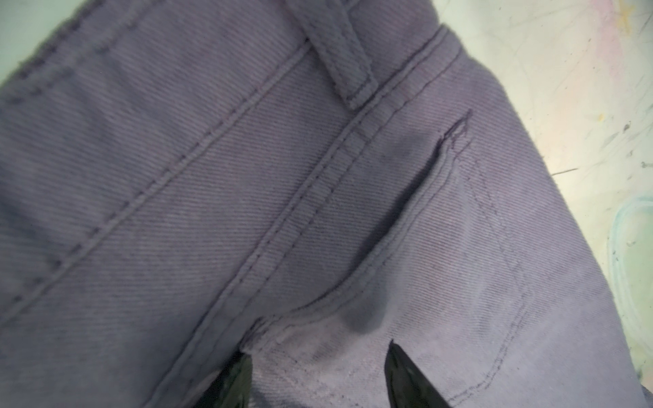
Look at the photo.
Prompt: Which is closer to the camera if you compare the point at (x=554, y=372) and the point at (x=245, y=318)?
Response: the point at (x=245, y=318)

Prompt: How far does the point at (x=72, y=234) lie from the point of view of this shot?
Response: ~2.6 in

Prompt: From this vantage point, how far off is the point at (x=398, y=85)?
Response: ~3.3 in

Prompt: depth of the point at (x=276, y=279)
Response: ~3.5 in

